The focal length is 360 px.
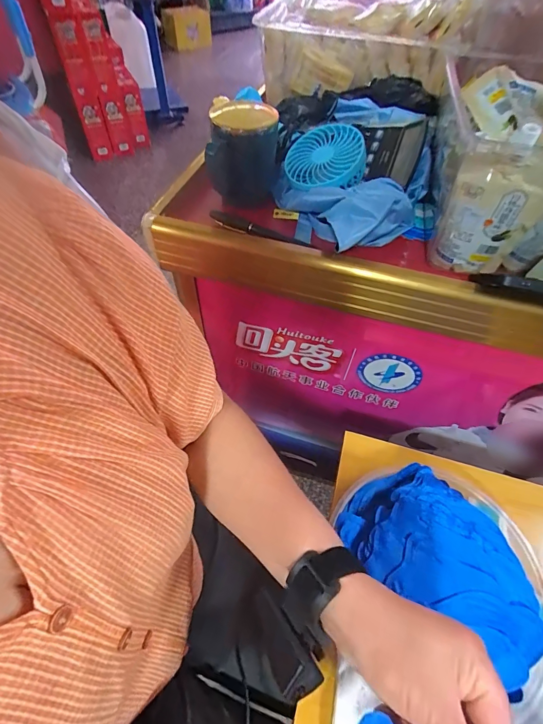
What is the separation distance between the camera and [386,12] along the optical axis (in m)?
0.48

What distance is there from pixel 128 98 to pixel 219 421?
1818 millimetres

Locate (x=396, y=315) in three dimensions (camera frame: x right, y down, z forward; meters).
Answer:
(0.144, -0.054, 0.412)

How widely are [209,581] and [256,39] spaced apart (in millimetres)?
2804

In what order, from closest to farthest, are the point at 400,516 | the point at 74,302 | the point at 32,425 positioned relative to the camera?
1. the point at 32,425
2. the point at 74,302
3. the point at 400,516

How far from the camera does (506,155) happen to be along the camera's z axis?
0.992 ft

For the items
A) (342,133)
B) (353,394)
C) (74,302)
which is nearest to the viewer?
(74,302)

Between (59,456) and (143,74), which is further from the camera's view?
(143,74)

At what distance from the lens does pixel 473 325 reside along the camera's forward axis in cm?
39.2

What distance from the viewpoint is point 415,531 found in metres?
0.38

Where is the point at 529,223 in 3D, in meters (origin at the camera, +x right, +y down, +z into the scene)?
(0.255, -0.137, 0.354)

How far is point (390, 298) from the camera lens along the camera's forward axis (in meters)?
0.40

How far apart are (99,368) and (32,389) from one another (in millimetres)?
48

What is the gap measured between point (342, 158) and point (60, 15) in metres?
1.53

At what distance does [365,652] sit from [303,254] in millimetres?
349

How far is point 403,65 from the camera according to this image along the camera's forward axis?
1.560ft

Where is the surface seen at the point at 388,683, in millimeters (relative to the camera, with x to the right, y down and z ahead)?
(71, 195, 216)

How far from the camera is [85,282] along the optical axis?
0.22 meters

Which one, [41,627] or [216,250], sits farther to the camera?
[216,250]

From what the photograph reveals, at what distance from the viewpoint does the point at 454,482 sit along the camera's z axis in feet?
1.44

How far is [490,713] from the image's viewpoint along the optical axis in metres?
0.21

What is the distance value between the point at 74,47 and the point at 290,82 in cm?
135.6

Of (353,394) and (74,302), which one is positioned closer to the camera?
(74,302)
